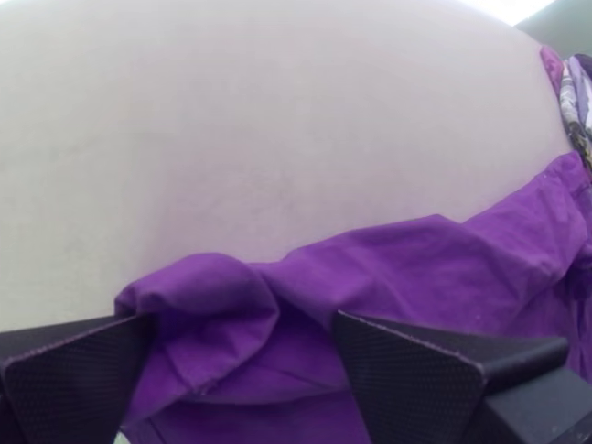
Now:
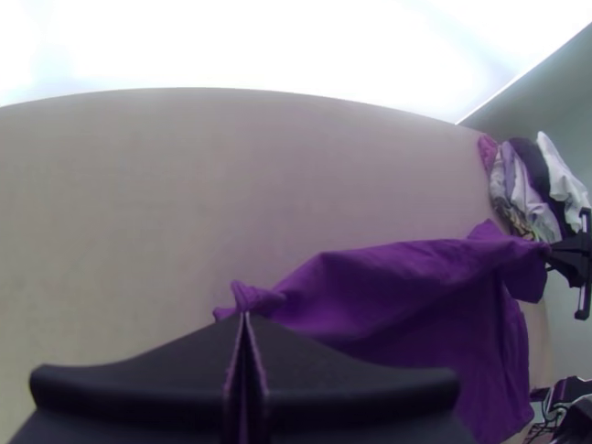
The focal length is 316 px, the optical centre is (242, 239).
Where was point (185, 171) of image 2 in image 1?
[118, 79]
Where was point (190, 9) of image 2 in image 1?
out of view
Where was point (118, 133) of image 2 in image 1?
[15, 48]
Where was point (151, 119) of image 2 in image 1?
[67, 13]
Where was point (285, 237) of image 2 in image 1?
[321, 179]
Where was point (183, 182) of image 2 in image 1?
[114, 98]
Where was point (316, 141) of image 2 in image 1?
[355, 17]
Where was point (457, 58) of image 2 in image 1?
out of view
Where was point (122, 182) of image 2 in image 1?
[12, 124]
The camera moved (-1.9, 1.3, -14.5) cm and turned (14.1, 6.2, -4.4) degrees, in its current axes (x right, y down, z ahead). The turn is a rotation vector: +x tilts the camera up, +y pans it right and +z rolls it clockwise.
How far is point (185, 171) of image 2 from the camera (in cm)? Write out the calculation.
Match in image 1: (118, 79)
Lens distortion: too large to triangulate
Estimated depth ≈ 29.0 cm
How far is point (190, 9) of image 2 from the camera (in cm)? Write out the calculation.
Match in image 1: out of view, so can't triangulate
Estimated depth ≈ 40.1 cm
